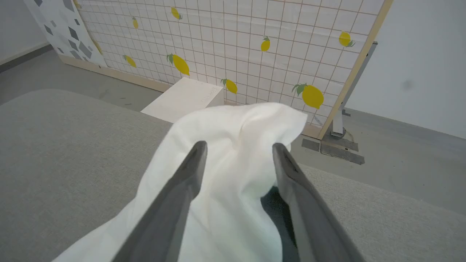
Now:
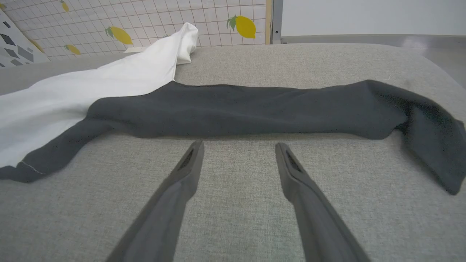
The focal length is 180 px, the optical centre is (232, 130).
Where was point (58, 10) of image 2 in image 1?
[127, 25]
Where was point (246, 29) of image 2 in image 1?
[312, 99]
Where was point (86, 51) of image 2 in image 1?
[142, 66]
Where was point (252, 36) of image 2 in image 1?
[316, 107]
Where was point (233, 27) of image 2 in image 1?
[298, 92]
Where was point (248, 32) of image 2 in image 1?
[314, 102]
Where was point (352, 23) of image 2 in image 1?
[429, 118]
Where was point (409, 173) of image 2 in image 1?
out of view
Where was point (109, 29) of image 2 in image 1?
[171, 56]
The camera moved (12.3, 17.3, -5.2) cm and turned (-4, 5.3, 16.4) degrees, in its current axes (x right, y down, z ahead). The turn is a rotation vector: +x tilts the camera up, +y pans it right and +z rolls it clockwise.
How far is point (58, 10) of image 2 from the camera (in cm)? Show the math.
Match in image 1: (127, 25)
Lens distortion: too large to triangulate
Depth by eye ≈ 74.0 cm
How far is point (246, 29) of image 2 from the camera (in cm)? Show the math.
Match in image 1: (312, 99)
Lens distortion: small
Without the rotation = (312, 99) rotated by (4, -5.3, -16.4) degrees = (281, 68)
Disparity in y = 68 - 29 = 39 px
Pixels from centre = 68 - 130 = -62 px
Depth = (focal length × move down - pixels from centre × move ahead) / disparity = (180 × 17.3 - (-62) × (-5.2)) / 39 = (3114 - 322.4) / 39 = 2791.6 / 39 = 71.6 cm
